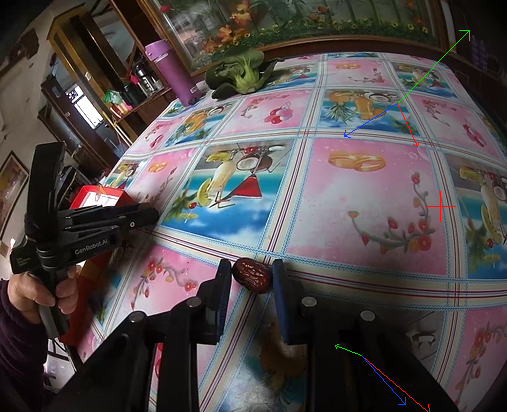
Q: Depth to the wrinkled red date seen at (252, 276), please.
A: approx. 0.117 m
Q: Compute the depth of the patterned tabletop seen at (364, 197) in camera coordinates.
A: approx. 0.132 m
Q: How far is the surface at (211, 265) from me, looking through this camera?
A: approx. 0.150 m
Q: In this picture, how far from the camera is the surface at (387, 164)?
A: approx. 0.139 m
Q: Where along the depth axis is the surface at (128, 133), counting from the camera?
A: approx. 1.726 m
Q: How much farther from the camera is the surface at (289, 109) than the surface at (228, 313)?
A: approx. 0.120 m
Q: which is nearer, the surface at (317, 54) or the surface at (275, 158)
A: the surface at (275, 158)
